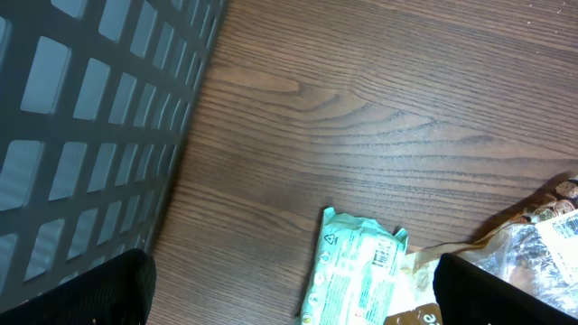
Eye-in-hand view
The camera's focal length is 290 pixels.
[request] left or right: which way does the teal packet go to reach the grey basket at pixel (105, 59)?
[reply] Left.
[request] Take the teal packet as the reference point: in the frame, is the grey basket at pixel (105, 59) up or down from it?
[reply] Up.
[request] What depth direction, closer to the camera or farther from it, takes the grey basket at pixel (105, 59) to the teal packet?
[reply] Farther.
